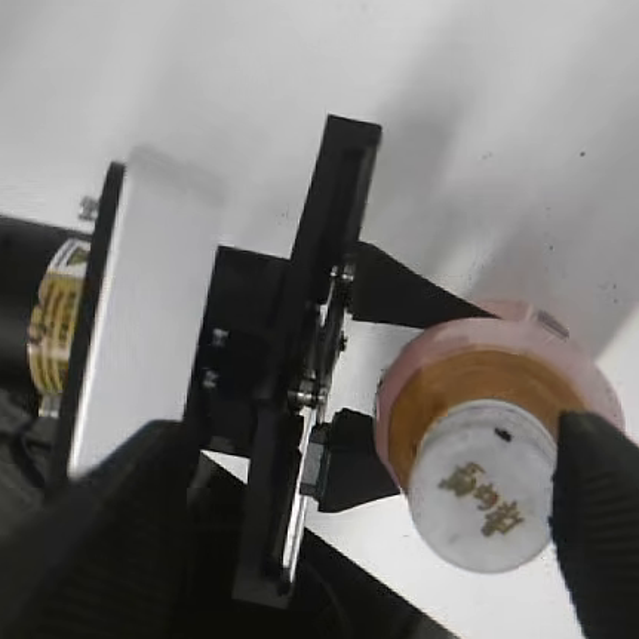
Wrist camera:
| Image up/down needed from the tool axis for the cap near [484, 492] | down |
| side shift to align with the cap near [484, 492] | right by 2.0 cm |
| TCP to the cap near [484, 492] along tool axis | 0.7 cm |
